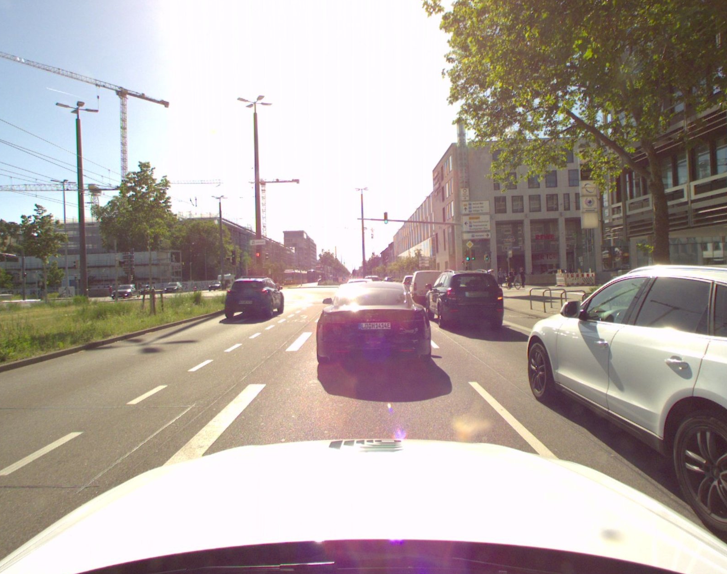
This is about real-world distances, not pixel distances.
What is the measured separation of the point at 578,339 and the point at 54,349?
1000 cm

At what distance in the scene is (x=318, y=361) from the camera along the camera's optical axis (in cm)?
765

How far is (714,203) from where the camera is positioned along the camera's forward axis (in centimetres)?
1951

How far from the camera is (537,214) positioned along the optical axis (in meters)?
65.6

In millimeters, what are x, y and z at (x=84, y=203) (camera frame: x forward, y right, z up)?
(31647, -20341, 6020)

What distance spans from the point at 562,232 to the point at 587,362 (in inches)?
2662

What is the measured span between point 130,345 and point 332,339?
6085mm

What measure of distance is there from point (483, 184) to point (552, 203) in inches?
413

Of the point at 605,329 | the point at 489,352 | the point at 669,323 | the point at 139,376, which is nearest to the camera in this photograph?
the point at 669,323

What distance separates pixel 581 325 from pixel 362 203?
211 ft

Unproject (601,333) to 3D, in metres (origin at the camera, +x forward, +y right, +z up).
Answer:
(4.04, 2.14, -0.41)

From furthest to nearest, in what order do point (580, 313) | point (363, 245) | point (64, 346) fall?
point (363, 245) → point (64, 346) → point (580, 313)

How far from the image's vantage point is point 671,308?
11.8ft

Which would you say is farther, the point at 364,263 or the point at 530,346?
the point at 364,263

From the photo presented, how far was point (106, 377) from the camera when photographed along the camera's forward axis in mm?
6977

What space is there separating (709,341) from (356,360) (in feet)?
15.7

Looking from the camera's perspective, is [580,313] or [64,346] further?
[64,346]

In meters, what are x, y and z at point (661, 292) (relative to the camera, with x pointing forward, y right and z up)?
(3.61, 2.41, -0.04)

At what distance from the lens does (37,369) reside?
303 inches

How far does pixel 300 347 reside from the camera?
389 inches

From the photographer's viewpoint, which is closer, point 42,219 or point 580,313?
point 580,313

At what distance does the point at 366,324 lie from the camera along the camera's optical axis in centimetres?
698

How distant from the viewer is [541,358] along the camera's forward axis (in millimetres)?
5363
